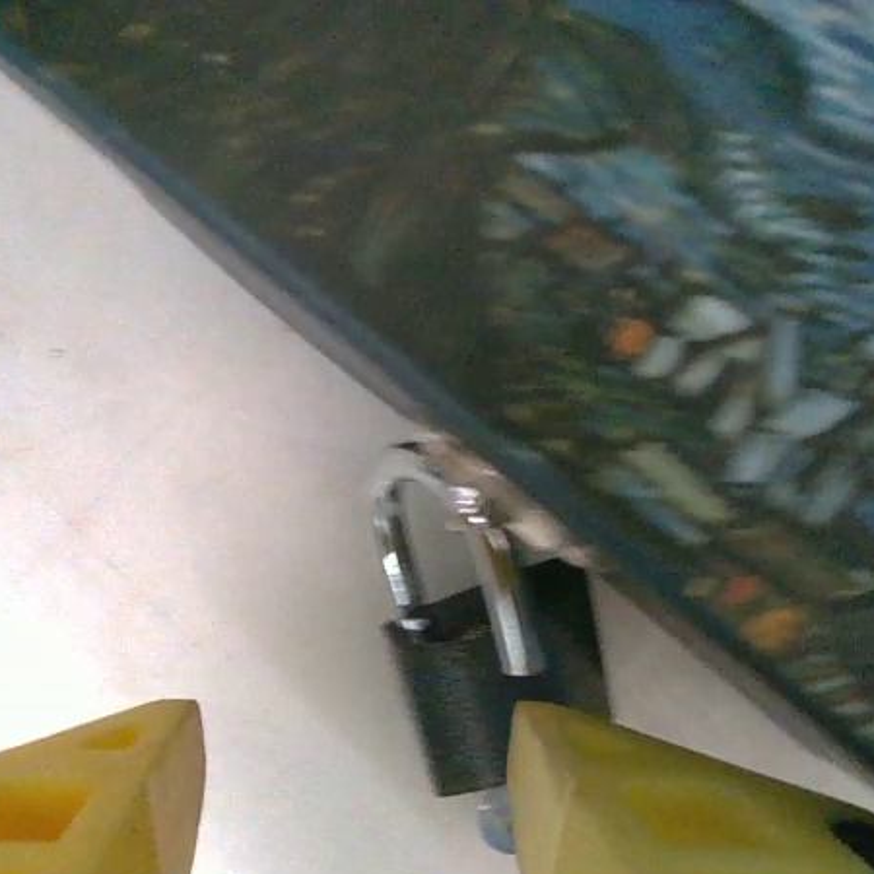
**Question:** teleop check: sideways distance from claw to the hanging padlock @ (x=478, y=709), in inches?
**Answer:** 0.7 in to the right

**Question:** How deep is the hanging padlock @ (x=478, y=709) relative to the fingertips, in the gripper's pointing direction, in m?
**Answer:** 0.012 m

